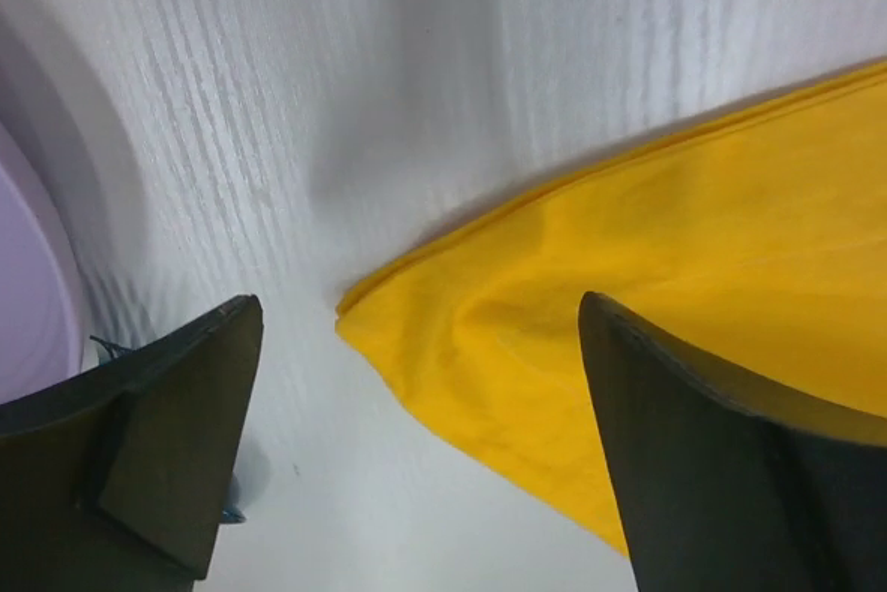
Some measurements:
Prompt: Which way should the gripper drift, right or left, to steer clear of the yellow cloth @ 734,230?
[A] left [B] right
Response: [A]

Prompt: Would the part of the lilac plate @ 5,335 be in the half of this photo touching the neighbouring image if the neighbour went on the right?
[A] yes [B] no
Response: [B]

